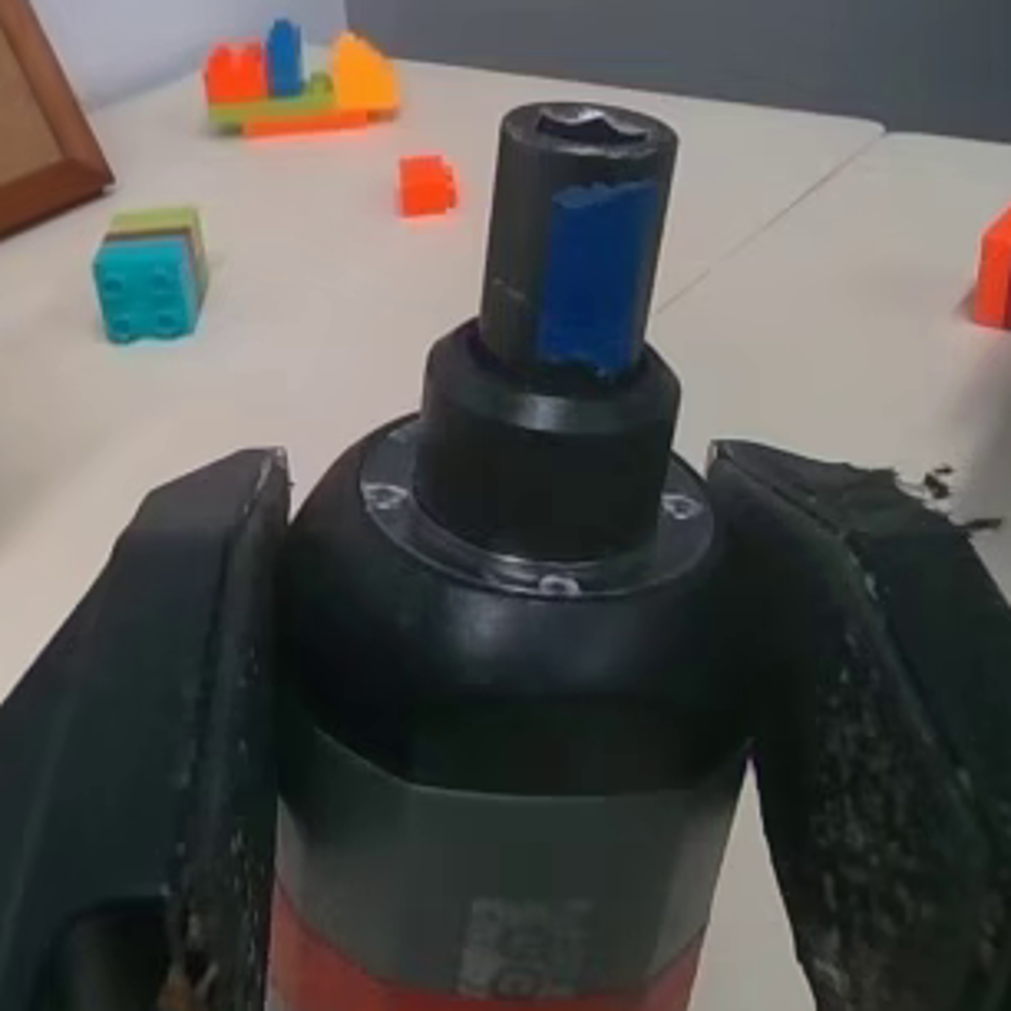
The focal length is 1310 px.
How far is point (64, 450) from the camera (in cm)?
40.2
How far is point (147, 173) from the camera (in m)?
0.631
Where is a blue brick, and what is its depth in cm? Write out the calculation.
Pixel: (147, 285)
Endpoints: (141, 236), (153, 337)
Size in the image = sqrt((153 - 141)^2 + (337 - 236)^2) = 102 px
Real size: about 3.6 cm
Depth = focal length * real size / size in the image = 1310 * 3.6 / 102 = 46.2 cm
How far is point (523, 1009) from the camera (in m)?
0.087
